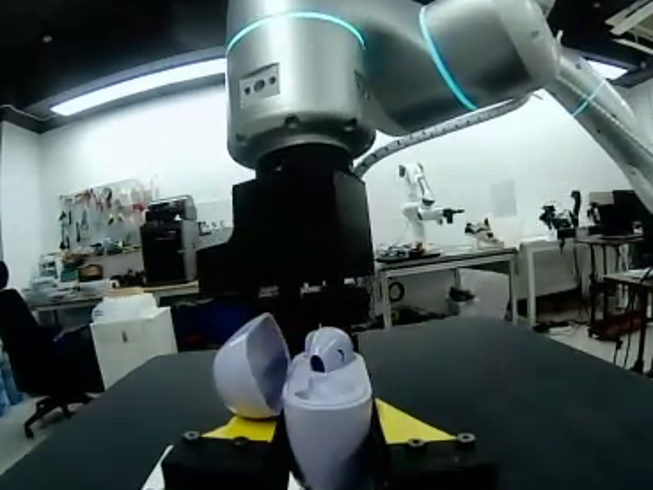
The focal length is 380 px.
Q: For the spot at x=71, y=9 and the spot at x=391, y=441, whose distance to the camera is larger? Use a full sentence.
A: Between the spot at x=71, y=9 and the spot at x=391, y=441, the more distant from the lens is the spot at x=71, y=9.
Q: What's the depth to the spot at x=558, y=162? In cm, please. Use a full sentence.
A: Measured from the camera, the spot at x=558, y=162 is 312 centimetres away.
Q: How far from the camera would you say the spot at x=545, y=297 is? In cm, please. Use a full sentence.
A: The distance between the camera and the spot at x=545, y=297 comes out to 310 centimetres.
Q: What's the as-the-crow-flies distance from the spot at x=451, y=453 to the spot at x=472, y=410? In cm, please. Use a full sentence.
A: As the crow flies, the spot at x=451, y=453 to the spot at x=472, y=410 is 31 centimetres.
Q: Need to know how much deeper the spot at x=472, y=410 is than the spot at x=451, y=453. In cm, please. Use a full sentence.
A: Taking the spot at x=451, y=453 as the reference, the spot at x=472, y=410 is farther away by 26 centimetres.
